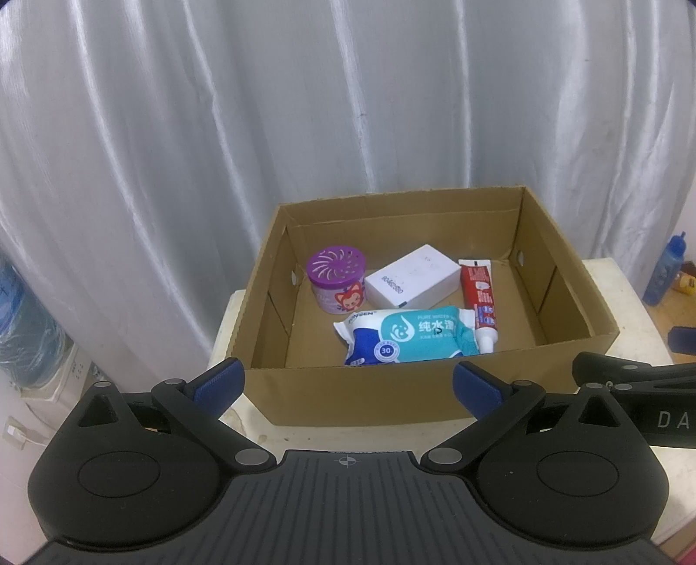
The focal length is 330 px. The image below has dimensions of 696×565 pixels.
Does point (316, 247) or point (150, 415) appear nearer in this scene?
point (150, 415)

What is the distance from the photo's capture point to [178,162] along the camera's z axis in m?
0.367

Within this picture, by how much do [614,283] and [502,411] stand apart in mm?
424

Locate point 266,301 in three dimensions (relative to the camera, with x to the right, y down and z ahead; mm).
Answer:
(-70, 10, 298)

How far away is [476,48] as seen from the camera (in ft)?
0.911

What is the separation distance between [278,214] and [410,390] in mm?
230

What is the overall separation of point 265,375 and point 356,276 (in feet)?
0.506

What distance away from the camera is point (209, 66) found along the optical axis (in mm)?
294

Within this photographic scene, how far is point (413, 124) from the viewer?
0.352 meters

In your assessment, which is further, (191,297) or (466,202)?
(191,297)

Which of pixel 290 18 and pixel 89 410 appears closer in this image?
pixel 89 410

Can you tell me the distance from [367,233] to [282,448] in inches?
9.83

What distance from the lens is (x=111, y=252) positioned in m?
0.356

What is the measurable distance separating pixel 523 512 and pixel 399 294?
11.22 inches

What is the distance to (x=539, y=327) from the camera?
309 mm

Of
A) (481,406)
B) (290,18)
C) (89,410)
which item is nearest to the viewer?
(89,410)

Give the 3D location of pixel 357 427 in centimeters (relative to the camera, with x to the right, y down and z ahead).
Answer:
(1.4, 12.6, 28.3)

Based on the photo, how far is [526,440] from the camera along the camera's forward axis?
6.3cm

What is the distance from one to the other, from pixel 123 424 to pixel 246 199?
398 mm

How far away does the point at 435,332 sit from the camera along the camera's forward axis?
0.260m

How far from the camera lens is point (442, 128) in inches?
13.96

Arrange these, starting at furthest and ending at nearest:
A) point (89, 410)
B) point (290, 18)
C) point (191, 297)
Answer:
point (191, 297) > point (290, 18) > point (89, 410)

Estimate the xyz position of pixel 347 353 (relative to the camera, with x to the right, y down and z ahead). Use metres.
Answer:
(0.004, 0.058, 0.300)
